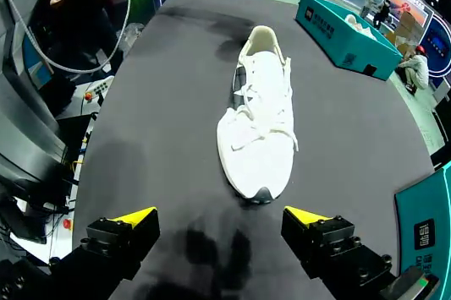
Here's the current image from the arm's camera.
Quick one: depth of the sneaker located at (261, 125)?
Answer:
~8.5 in
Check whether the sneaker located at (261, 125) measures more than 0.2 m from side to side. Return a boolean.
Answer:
false
